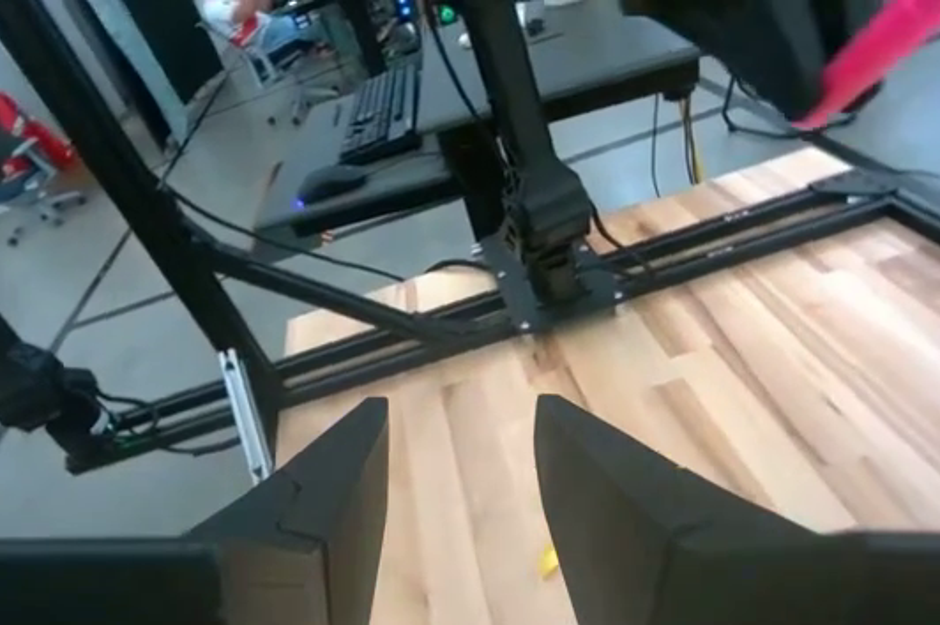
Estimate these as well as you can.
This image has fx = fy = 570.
fingertips to the pink marker at (898, 32) ... 15.2 cm
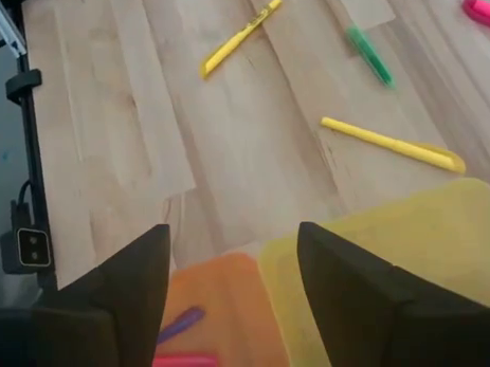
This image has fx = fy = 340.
fingertips to the pink marker at (483, 12) ... 41.0 cm
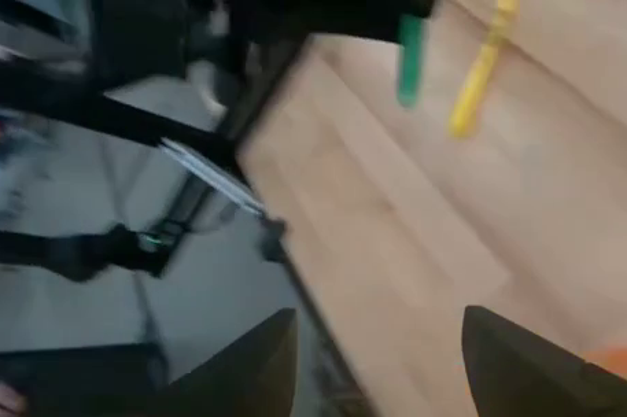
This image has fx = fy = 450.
fingertips to the green marker at (409, 22) ... 15.9 cm
